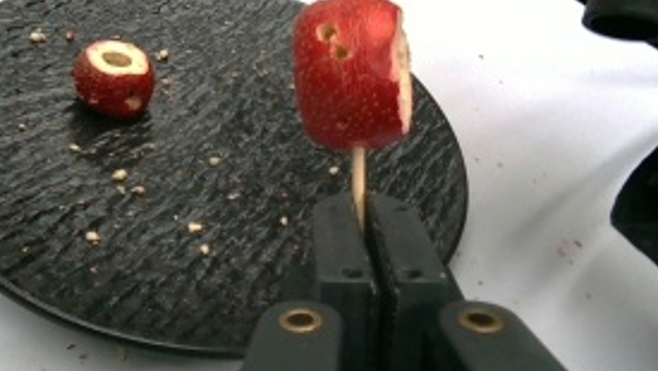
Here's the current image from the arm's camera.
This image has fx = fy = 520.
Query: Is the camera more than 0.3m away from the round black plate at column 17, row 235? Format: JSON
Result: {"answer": false}
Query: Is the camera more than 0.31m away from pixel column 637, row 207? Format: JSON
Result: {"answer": false}
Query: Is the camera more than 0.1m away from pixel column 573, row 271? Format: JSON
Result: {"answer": true}
